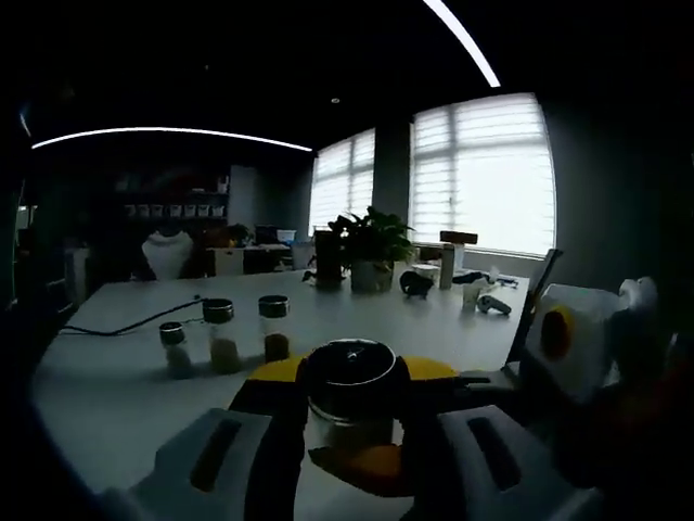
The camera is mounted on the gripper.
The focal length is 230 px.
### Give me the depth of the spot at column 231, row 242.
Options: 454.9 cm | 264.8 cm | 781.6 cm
264.8 cm

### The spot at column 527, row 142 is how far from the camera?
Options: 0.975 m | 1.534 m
1.534 m

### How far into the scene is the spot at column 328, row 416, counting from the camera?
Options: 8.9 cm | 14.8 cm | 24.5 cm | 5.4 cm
8.9 cm

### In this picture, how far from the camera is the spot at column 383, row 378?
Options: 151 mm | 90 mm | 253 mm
90 mm

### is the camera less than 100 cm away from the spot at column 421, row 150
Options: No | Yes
No

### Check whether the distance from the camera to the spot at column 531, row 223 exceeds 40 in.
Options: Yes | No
Yes

